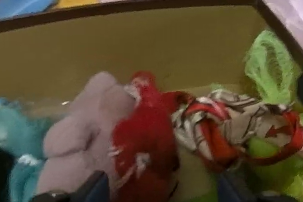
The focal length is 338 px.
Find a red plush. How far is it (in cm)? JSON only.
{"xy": [142, 149], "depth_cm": 19.2}
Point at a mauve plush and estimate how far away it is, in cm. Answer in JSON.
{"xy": [77, 140], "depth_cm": 19.3}
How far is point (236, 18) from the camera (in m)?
0.292
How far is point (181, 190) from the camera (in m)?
0.199
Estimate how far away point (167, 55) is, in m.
0.308
